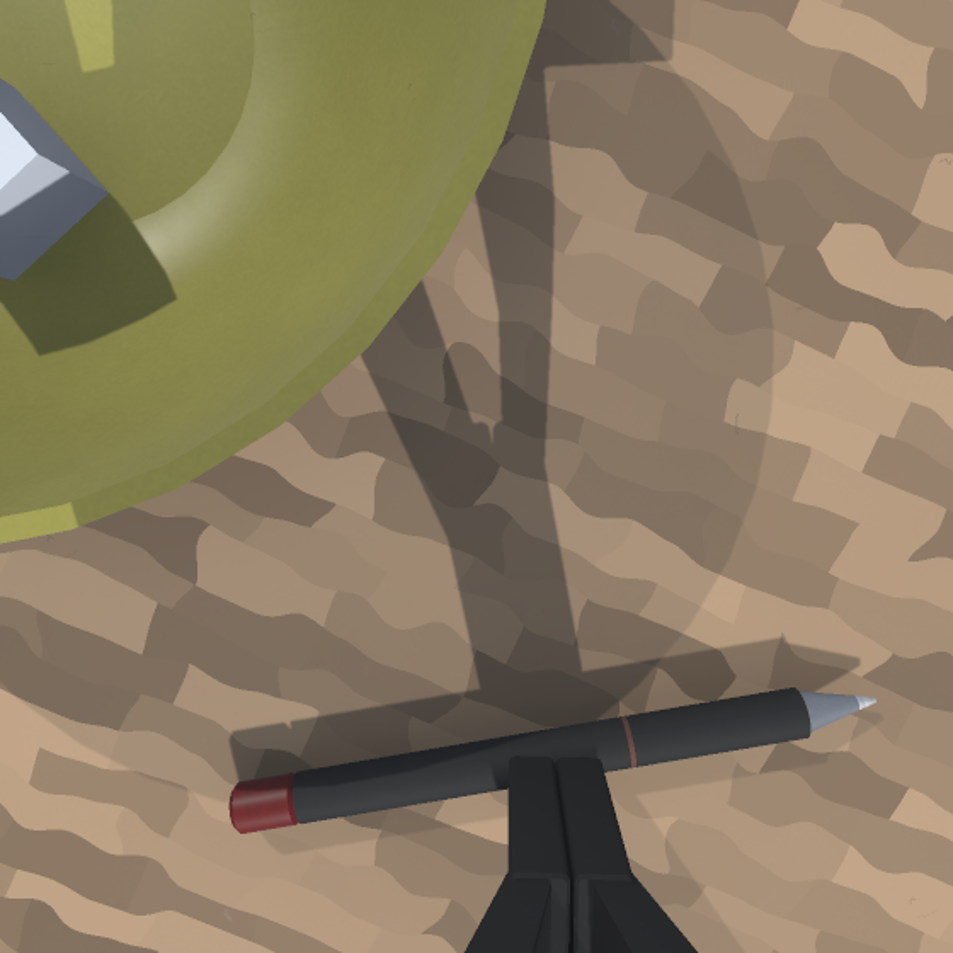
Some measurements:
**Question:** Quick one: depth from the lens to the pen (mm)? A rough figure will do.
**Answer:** 143 mm

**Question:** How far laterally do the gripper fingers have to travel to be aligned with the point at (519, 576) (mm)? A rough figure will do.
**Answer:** left by 6 mm

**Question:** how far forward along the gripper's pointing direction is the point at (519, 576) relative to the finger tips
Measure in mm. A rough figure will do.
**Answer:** 10 mm

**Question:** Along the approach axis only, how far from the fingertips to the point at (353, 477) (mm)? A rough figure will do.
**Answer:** 8 mm

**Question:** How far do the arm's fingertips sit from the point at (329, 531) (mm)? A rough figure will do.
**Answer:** 64 mm

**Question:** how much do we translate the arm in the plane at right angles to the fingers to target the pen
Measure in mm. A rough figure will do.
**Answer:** right by 0 mm, up by 10 mm

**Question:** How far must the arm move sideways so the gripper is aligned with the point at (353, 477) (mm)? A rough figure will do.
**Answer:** left by 37 mm

